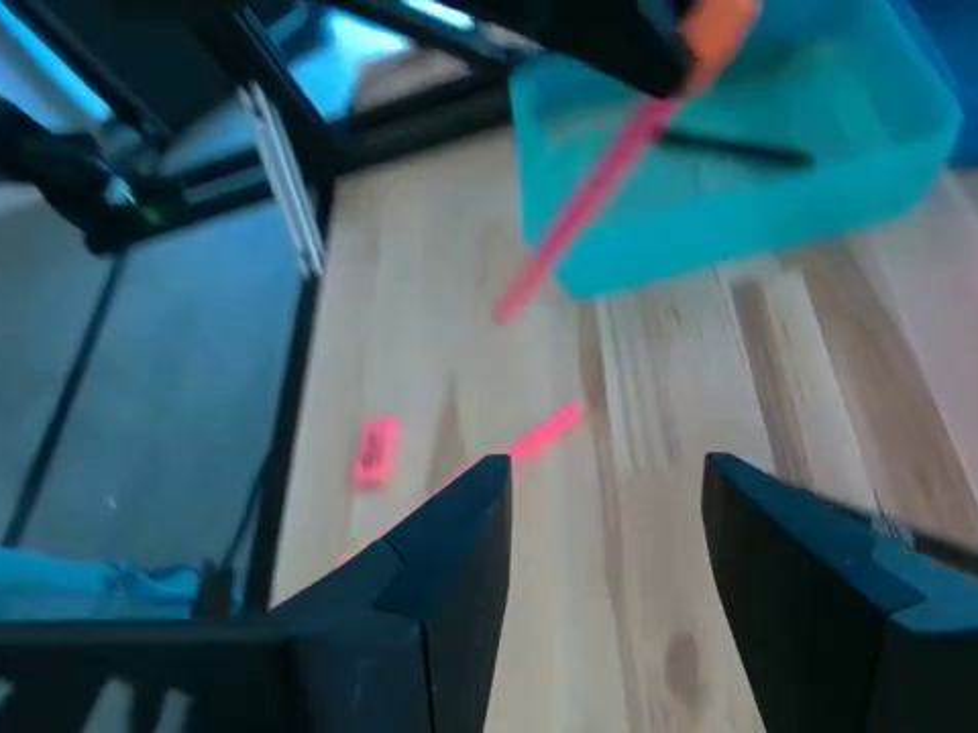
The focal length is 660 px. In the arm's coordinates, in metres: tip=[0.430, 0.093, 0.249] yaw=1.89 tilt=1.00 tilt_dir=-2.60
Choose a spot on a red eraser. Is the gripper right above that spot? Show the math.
Red eraser: pixel (379, 438)
Going straight down, the gripper lands at: (751, 697)
Error right in the image ≈ -0.218 m
Error up in the image ≈ 0.167 m
Image right, in the arm's axes = (cos(yaw), sin(yaw)) = (cos(1.89), sin(1.89)) = (-0.314, 0.949)
Image up, in the arm's axes = (-sin(yaw), cos(yaw)) = (-0.949, -0.314)
Move = error right · image right + error up · image up = -0.218 · (-0.314, 0.949) + 0.167 · (-0.949, -0.314) = (-0.090, -0.259) m
Goal = tip + move = (0.430, 0.093) + (-0.090, -0.259) = (0.340, -0.166) m
Length of the move = √((-0.090)² + (-0.259)²) = 0.274 m
Lined up (within 0.02 m)? 0.274 ≥ 0.02, so no
